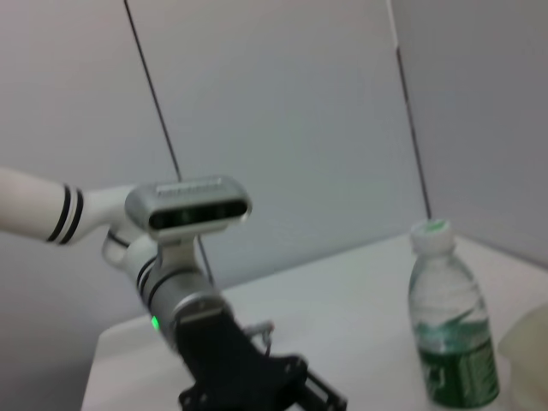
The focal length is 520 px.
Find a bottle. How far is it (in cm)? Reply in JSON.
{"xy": [449, 337], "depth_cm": 39.7}
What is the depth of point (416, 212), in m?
0.926
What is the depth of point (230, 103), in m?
0.831
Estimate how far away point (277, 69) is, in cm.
83.2
